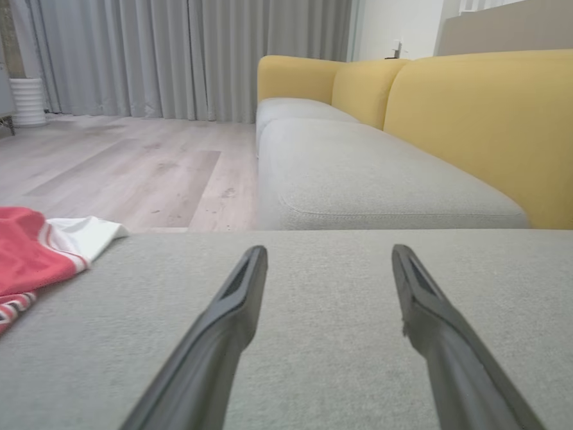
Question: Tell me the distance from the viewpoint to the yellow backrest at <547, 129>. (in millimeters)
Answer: Relative to the camera, the yellow backrest at <547, 129> sits at a depth of 628 millimeters.

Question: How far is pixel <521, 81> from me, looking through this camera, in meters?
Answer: Pixel <521, 81> has a depth from the camera of 0.713 meters.

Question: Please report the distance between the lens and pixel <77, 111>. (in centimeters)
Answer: Pixel <77, 111> sits 346.9 centimeters from the camera.

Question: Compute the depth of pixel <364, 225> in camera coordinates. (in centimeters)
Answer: The distance between the lens and pixel <364, 225> is 55.7 centimeters.

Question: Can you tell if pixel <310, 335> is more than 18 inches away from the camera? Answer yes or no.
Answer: no

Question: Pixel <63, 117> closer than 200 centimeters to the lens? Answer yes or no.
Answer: no

